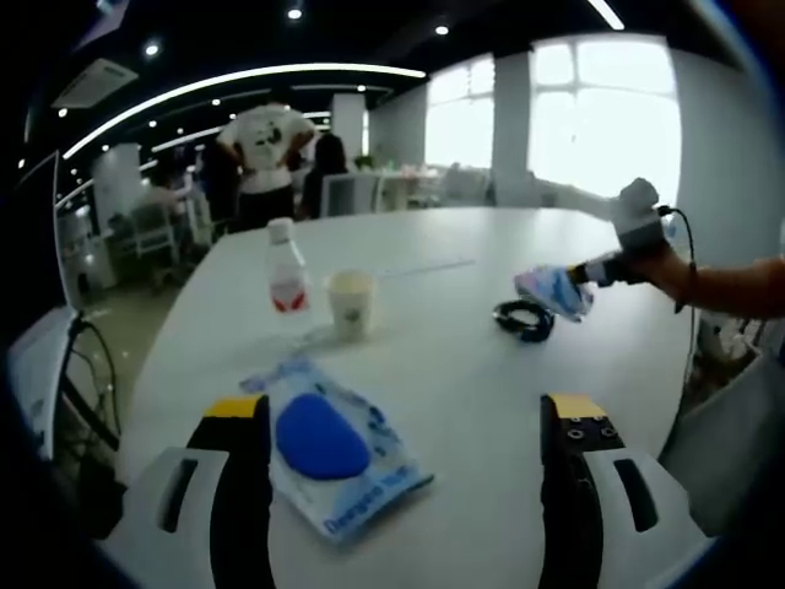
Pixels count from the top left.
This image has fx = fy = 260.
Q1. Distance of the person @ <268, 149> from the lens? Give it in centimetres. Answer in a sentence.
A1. The person @ <268, 149> is at a depth of 137.2 centimetres.

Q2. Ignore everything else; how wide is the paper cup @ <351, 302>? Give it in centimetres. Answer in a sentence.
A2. The span of the paper cup @ <351, 302> from edge to edge is 5.5 centimetres.

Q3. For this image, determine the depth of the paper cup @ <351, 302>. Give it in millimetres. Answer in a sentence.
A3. The distance from the camera to the paper cup @ <351, 302> is 328 millimetres.

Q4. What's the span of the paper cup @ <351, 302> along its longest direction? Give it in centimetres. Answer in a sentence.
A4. Measured end to end, the paper cup @ <351, 302> is approximately 9.0 centimetres.

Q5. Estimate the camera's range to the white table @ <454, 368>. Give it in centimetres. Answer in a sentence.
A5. From where the picture was taken, the white table @ <454, 368> is about 31.4 centimetres away.

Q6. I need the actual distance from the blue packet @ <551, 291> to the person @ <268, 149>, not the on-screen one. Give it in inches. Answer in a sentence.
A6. distance from the blue packet @ <551, 291> to the person @ <268, 149> is roughly 70.1 inches

